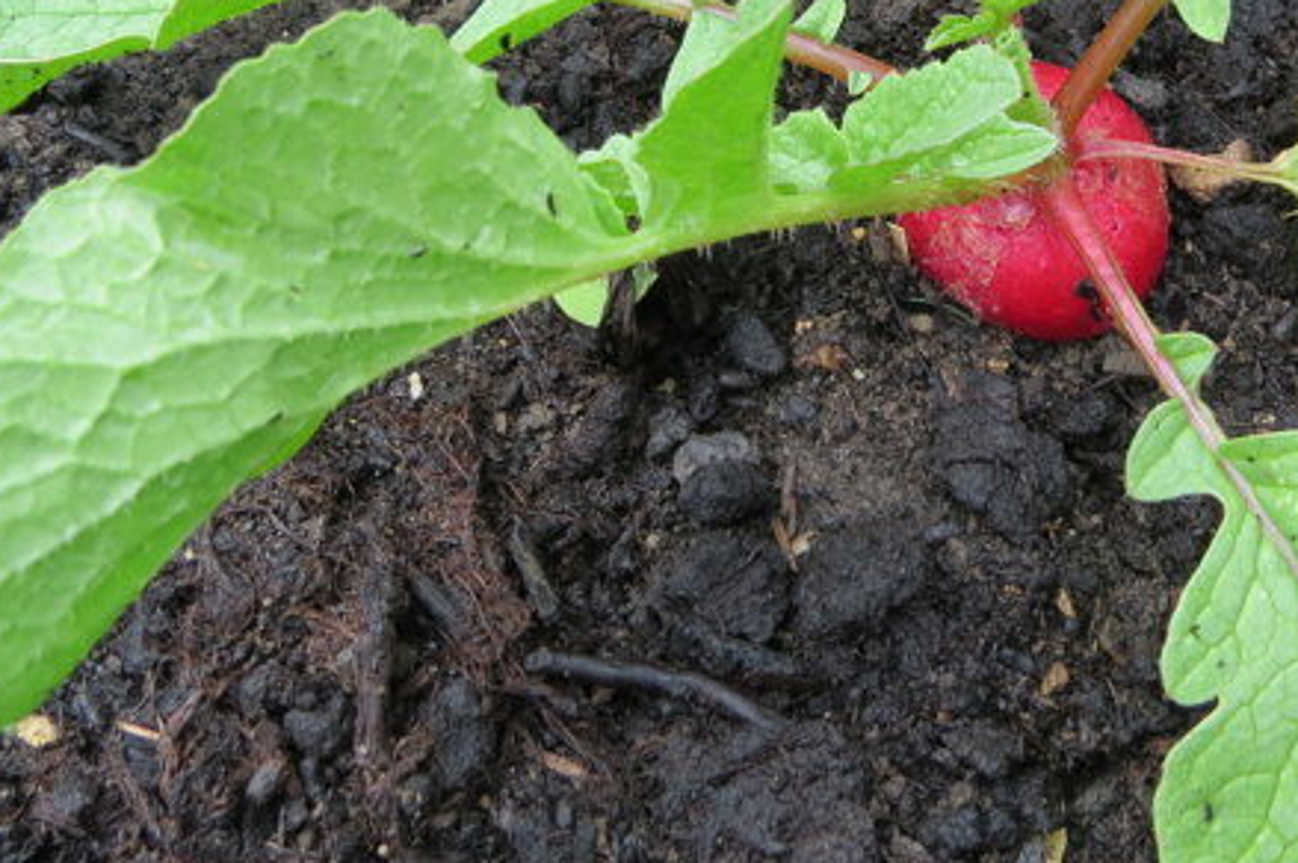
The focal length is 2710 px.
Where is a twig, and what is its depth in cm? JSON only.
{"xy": [649, 681], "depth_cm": 26.0}
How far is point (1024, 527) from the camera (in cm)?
26.8
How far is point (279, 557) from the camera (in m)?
0.265
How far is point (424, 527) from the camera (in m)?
0.267
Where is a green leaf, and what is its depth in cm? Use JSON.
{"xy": [208, 335], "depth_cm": 20.9}
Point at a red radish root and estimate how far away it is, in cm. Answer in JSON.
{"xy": [1036, 249], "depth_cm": 27.2}
